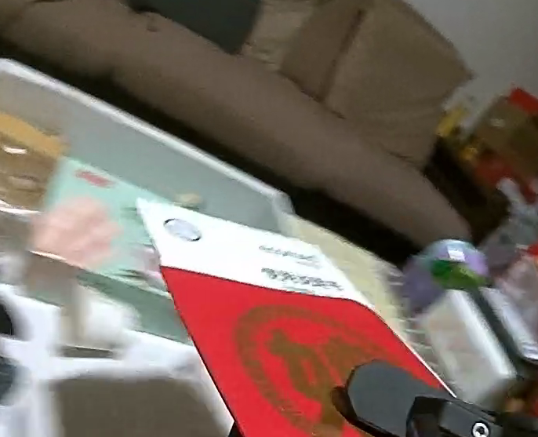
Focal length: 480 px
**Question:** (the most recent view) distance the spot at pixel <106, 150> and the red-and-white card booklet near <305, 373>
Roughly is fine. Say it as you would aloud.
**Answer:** thirty-five centimetres

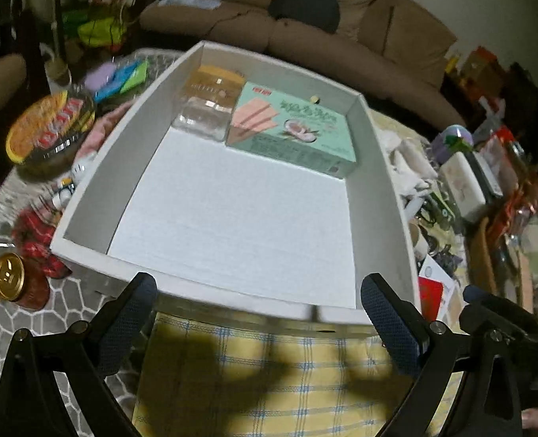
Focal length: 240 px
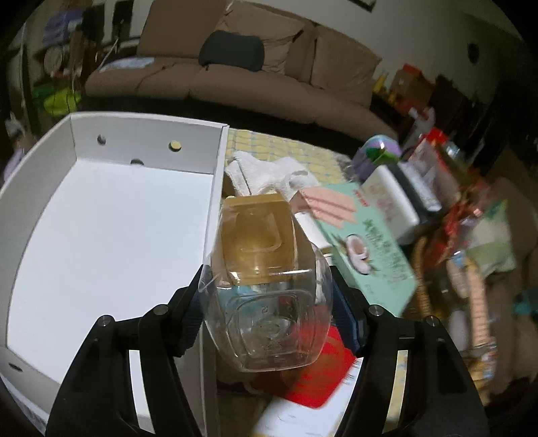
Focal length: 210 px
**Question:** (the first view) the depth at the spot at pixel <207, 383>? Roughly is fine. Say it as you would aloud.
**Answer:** thirty-seven centimetres

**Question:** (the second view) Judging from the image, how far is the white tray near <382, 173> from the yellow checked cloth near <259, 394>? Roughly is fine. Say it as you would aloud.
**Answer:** thirty centimetres

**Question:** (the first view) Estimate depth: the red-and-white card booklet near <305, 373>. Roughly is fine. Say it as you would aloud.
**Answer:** twelve centimetres

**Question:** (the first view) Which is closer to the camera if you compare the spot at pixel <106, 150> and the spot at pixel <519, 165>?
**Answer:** the spot at pixel <106, 150>

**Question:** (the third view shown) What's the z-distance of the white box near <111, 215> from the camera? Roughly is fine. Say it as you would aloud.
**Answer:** twenty-four centimetres

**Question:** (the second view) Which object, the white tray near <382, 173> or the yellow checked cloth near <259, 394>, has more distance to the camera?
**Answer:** the white tray

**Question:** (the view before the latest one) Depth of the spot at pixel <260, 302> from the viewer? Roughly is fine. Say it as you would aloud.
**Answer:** fifteen centimetres

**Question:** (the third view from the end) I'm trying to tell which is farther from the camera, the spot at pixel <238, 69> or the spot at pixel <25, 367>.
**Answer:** the spot at pixel <238, 69>

